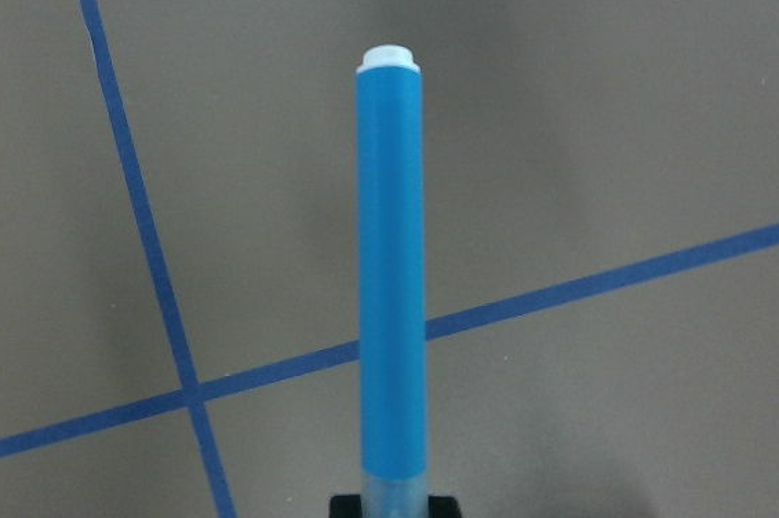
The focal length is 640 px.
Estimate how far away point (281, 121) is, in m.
0.354
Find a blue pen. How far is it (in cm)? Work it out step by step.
Position in the image: (388, 77)
Edge pixels: (359, 283), (423, 282)
Span in pixels = √((423 − 359)² + (283 − 282)²) = 64 px
Real span ≈ 1.4 cm
Depth = focal length × real span / span in pixels = 640 × 1.4 / 64 = 14.0 cm
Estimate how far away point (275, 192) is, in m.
0.352
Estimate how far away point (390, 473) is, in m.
0.140
